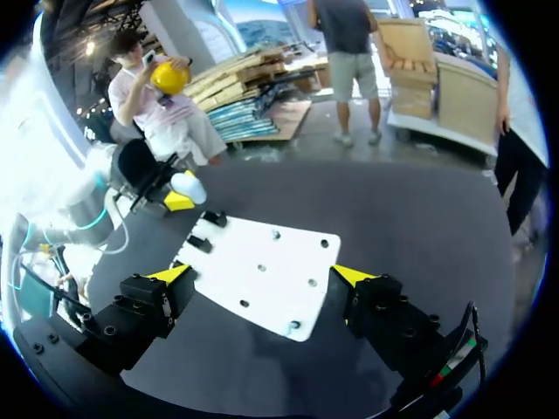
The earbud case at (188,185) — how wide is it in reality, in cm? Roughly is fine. Approximately 3 centimetres.
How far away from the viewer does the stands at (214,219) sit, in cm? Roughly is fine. 36 centimetres, roughly.
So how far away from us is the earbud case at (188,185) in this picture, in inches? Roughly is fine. It's about 9 inches away.
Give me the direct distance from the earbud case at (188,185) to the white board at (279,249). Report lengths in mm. Roughly 166 millimetres.
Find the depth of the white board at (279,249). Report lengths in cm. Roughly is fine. Somewhere near 28 centimetres.
